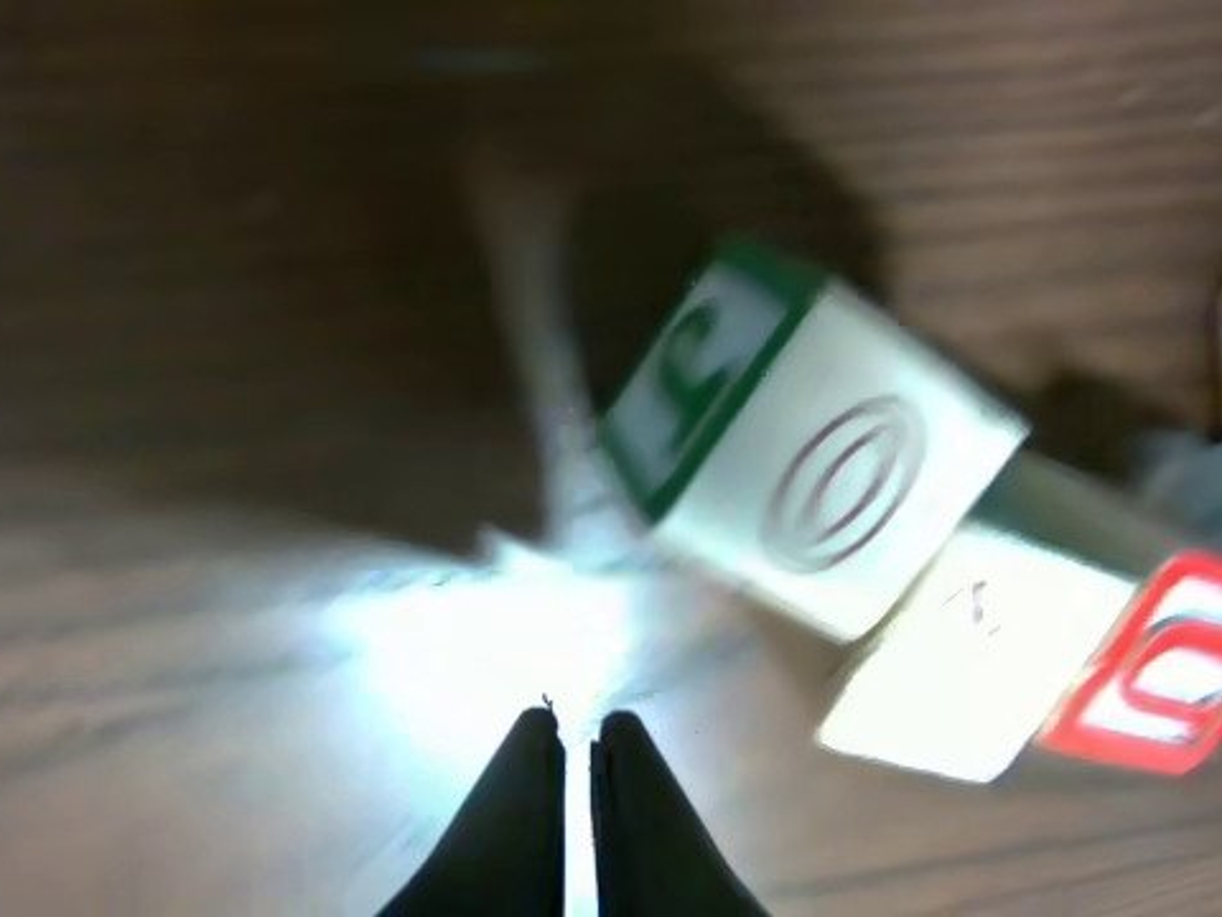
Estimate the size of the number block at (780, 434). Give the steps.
Actual size ≈ 4.0 cm
Endpoints: (656, 341), (935, 550)
Apparent size = √((935 − 656)² + (550 − 341)²) = 349 px
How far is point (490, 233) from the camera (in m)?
0.097
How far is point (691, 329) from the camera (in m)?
0.096
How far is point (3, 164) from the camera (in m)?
0.084
